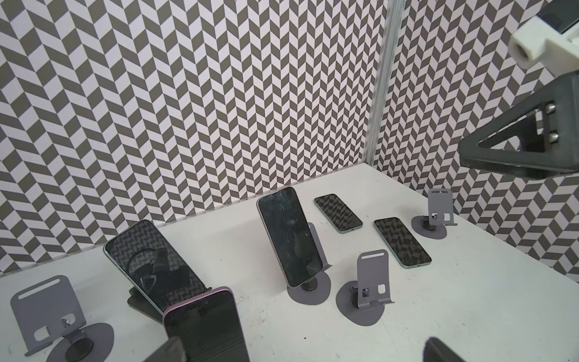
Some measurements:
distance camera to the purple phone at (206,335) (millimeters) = 254
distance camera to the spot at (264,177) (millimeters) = 730
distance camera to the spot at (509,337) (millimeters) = 357
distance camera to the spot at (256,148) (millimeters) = 683
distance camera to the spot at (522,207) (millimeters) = 559
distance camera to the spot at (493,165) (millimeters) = 211
